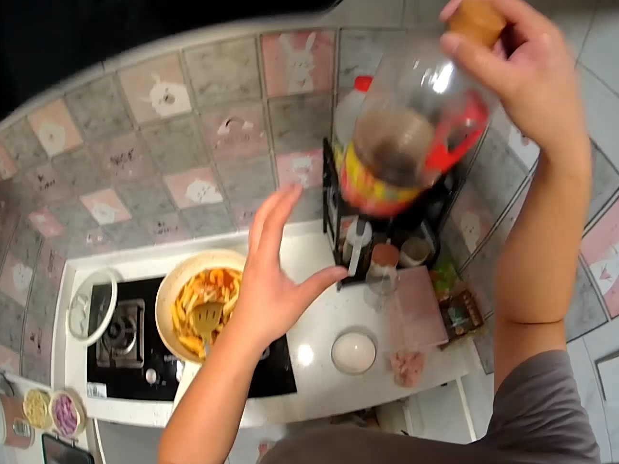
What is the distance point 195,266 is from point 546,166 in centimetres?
80.2

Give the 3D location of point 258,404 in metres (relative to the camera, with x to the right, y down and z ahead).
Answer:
(-0.142, 0.456, 0.675)

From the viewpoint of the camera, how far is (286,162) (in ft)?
2.36

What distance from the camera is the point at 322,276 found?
288 mm

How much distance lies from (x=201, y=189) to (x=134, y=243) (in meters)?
0.38

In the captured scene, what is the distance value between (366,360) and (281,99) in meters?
0.65

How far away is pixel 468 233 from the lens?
659 millimetres

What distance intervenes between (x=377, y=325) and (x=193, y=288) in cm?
51.7

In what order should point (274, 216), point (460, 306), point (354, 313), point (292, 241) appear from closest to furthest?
point (274, 216), point (460, 306), point (354, 313), point (292, 241)

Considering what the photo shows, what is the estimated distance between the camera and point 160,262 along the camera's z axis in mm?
934

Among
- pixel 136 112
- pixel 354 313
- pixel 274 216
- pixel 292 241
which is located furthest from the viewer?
pixel 292 241

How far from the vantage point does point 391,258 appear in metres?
0.81

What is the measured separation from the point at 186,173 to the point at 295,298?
1.785ft

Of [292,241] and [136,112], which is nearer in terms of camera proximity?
[136,112]

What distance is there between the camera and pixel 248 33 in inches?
17.28

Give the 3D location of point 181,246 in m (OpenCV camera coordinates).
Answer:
(-0.436, 0.052, 0.935)

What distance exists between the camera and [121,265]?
0.89m

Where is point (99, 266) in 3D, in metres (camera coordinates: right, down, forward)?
(-0.784, 0.135, 0.889)

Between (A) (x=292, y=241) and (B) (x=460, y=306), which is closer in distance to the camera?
(B) (x=460, y=306)

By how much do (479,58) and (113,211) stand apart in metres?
0.92

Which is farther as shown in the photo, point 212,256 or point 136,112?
point 212,256

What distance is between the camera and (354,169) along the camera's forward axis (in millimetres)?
310

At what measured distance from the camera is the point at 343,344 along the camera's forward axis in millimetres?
732
